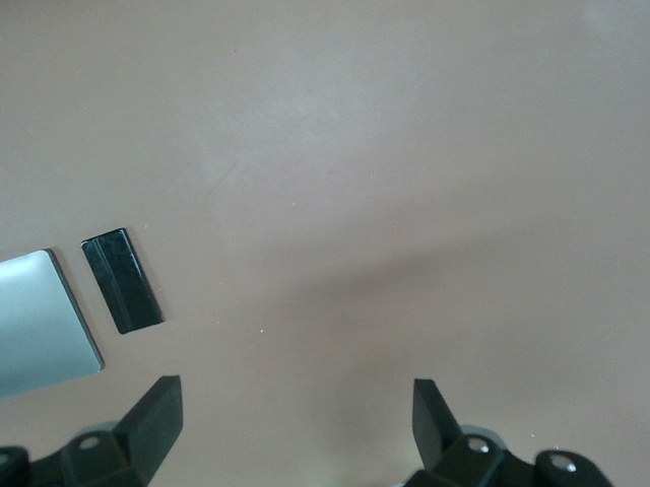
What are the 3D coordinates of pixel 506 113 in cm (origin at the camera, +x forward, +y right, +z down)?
(53.5, 24.5, -18.1)

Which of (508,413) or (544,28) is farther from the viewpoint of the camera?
(508,413)

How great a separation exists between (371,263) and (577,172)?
1.037ft

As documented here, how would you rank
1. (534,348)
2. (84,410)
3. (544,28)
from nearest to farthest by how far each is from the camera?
(544,28) → (534,348) → (84,410)

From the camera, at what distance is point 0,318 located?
623mm

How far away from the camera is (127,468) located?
0.339 ft

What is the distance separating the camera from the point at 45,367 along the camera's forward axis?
2.100ft

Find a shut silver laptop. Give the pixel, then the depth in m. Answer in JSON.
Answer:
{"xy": [41, 325], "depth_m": 0.623}

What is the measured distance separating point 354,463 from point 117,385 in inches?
16.46

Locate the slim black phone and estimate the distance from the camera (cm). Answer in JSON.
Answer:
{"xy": [123, 281], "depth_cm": 60.9}

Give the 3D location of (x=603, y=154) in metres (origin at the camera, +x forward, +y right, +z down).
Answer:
(0.541, 0.384, -0.126)

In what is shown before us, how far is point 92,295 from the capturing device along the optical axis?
0.617 metres

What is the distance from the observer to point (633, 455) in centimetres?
63.3

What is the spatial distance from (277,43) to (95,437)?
0.533 meters

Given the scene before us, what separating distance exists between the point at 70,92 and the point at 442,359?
678 mm

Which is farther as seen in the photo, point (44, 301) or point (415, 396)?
point (44, 301)

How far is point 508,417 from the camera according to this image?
629mm

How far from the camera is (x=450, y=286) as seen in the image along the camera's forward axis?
1.932ft

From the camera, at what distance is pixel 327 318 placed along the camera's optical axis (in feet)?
1.992
